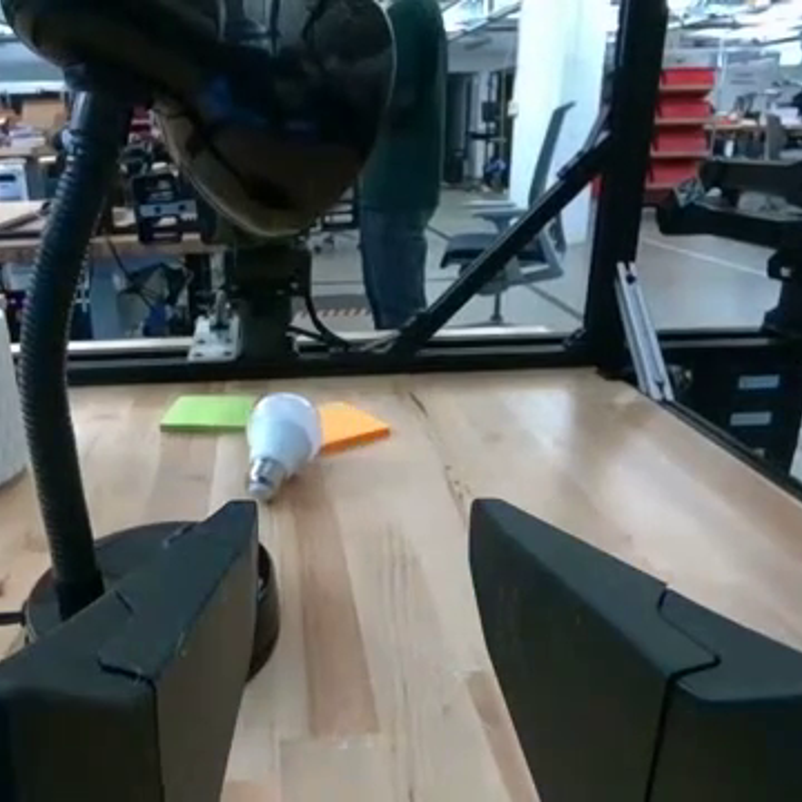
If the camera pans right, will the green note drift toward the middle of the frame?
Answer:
no
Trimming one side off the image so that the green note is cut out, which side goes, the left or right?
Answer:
left
